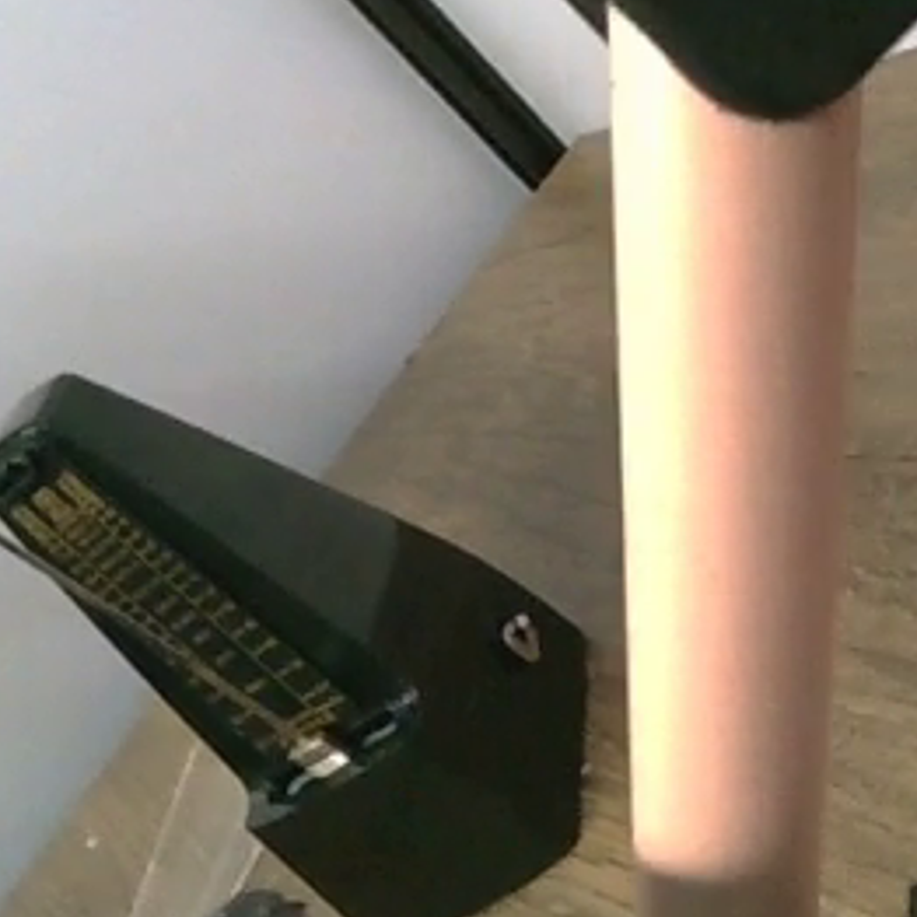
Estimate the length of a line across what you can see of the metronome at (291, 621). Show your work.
True span: about 20.7 cm
Opposite edges: (35, 393), (558, 859)
Span in the image = sqrt((558 - 35)^2 + (859 - 393)^2) = 700 px
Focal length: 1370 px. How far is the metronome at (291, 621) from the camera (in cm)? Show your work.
Distance from the camera = focal length * true span / span in the image = 1370 * 20.7 / 700 = 40.5 cm
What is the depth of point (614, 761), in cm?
43.9
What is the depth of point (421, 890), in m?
0.435
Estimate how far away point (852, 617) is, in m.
0.406
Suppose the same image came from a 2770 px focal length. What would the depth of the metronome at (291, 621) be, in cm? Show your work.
Distance from the camera = focal length * true span / span in the image = 2770 * 20.7 / 700 = 81.9 cm
